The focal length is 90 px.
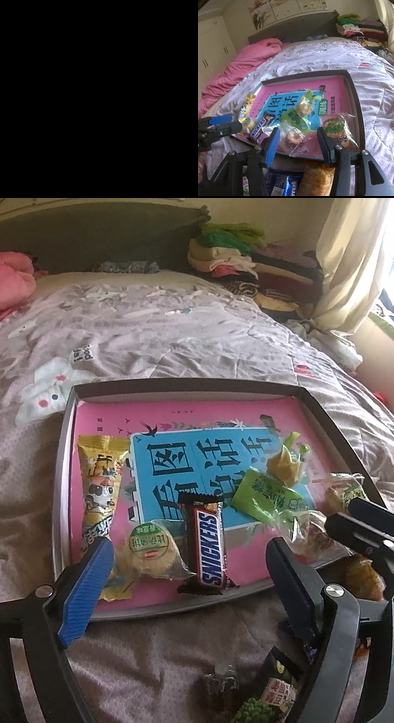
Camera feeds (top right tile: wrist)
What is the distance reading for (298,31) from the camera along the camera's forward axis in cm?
157.3

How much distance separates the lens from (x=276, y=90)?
0.308 metres

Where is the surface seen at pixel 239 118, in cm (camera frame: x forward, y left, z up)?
(20.6, 15.0, -5.1)

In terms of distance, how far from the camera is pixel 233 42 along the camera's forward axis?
2000mm

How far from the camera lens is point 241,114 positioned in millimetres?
213

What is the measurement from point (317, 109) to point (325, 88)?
0.071 m

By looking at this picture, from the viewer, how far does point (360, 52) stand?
435 millimetres

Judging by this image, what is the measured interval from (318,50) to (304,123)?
631mm

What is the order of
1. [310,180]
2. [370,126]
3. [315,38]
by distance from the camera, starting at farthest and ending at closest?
1. [315,38]
2. [370,126]
3. [310,180]

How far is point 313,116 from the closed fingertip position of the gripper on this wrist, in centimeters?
6.4

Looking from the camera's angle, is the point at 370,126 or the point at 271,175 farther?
the point at 370,126

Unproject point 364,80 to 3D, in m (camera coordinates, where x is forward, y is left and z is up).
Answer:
(0.213, -0.197, 0.057)

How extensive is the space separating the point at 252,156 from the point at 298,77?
0.858 feet

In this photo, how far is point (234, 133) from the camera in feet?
0.371

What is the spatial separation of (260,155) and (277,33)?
7.404 ft

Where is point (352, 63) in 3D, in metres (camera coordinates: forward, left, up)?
(0.320, -0.237, 0.149)

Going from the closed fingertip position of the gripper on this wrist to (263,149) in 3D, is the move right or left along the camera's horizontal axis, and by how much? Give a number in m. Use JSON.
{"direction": "left", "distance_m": 0.035}

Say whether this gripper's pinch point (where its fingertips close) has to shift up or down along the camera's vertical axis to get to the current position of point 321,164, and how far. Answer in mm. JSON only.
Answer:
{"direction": "down", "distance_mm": 43}

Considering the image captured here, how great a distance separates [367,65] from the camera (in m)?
0.281

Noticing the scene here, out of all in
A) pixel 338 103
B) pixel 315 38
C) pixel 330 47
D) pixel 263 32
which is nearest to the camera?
pixel 338 103

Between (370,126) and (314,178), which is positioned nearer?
(314,178)

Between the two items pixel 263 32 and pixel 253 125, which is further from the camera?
pixel 263 32

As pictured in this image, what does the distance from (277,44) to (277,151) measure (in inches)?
55.91

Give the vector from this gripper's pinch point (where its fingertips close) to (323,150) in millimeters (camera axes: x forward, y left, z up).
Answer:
(-49, -21, -4)

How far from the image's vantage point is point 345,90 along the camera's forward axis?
200mm

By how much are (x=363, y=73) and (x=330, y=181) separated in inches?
11.96

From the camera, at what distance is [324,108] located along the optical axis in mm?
188
